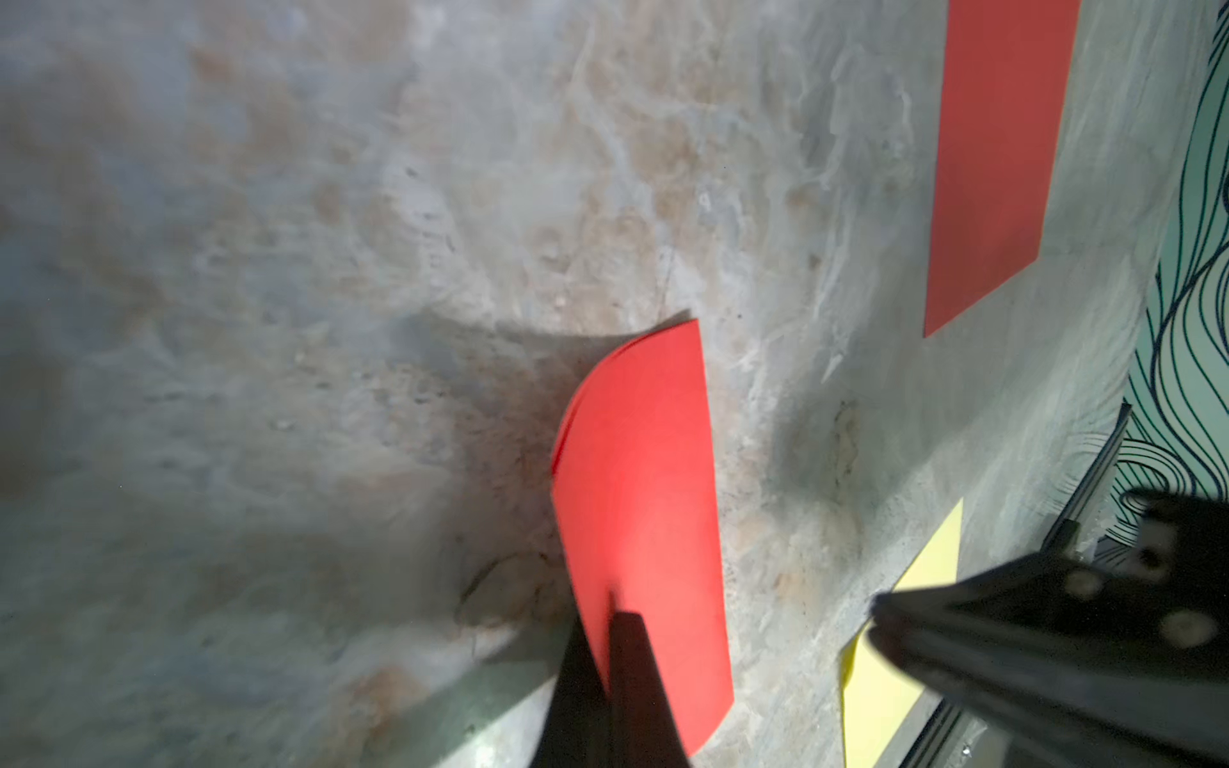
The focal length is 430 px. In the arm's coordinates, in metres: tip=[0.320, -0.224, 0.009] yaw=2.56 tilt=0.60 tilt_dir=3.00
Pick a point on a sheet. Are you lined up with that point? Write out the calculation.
Sheet: at (637, 492)
Where the gripper would land if lowered vertically: (594, 618)
Error right in the image ≈ 0.011 m
Error up in the image ≈ 0.027 m
Image right, in the arm's axes = (cos(yaw), sin(yaw)) = (cos(2.56), sin(2.56)) = (-0.836, 0.549)
Image up, in the arm's axes = (-sin(yaw), cos(yaw)) = (-0.549, -0.836)
Move = error right * image right + error up * image up = 0.011 * (-0.836, 0.549) + 0.027 * (-0.549, -0.836) = (-0.024, -0.017) m
New position = tip + move = (0.320, -0.224) + (-0.024, -0.017) = (0.296, -0.241) m
Distance to move = sqrt((-0.024)^2 + (-0.017)^2) = 0.029 m
Lined up (within 0.02 m)? 0.029 >= 0.02, so no
